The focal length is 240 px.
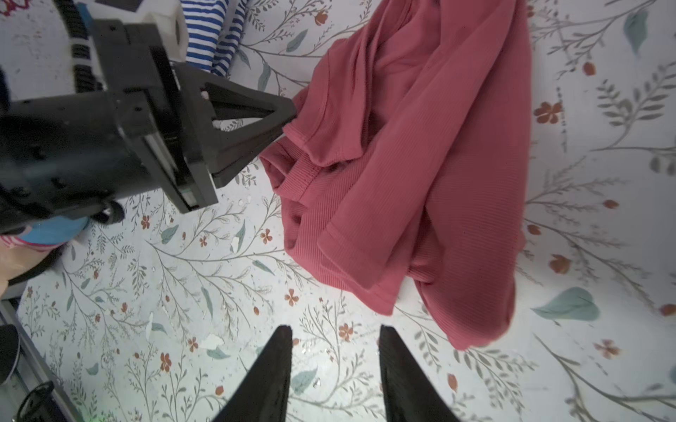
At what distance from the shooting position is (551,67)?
176mm

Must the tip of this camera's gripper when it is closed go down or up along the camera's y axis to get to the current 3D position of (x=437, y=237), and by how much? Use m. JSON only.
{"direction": "up", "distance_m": 0.032}

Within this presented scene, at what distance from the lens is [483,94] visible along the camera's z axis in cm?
16.3

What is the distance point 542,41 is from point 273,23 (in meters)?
0.271

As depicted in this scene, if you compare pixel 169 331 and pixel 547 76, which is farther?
pixel 169 331

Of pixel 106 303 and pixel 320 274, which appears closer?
pixel 320 274

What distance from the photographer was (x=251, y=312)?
0.783 ft

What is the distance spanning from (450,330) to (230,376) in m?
0.221

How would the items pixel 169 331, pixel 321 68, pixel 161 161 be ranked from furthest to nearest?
pixel 169 331
pixel 321 68
pixel 161 161

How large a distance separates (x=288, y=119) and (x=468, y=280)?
15.4 cm

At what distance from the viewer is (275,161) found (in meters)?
0.220

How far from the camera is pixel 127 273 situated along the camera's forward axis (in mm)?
316

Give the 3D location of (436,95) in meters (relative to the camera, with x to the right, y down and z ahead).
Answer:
(0.068, -0.070, 0.159)

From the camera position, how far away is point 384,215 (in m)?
0.158

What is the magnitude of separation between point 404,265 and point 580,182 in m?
0.131

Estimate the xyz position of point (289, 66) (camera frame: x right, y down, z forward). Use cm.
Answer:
(-5.1, -14.8, 26.6)

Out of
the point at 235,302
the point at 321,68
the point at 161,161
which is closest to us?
the point at 161,161

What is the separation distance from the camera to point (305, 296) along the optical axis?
0.725ft

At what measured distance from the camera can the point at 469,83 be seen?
6.18 inches

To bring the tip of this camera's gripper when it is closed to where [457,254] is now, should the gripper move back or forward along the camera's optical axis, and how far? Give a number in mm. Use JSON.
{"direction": "forward", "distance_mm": 46}

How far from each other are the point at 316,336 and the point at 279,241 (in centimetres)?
9.0

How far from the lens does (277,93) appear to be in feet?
0.876

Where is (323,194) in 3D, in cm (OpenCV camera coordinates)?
(-0.9, -0.9, 18.5)

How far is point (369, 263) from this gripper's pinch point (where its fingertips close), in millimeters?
64

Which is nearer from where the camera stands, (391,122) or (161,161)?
(161,161)

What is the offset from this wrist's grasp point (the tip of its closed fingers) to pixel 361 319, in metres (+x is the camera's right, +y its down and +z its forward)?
(0.022, 0.038, 0.105)

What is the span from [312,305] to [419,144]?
15.7 centimetres
